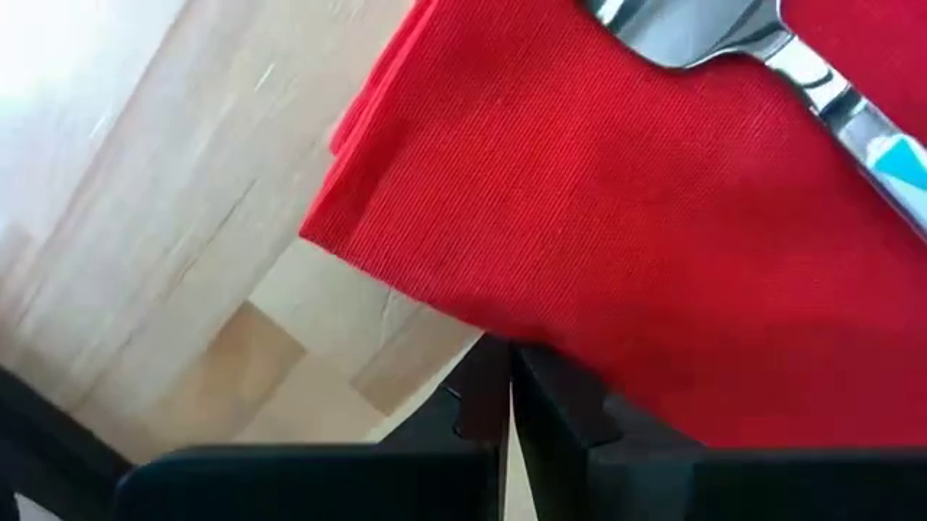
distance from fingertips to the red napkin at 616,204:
40 mm
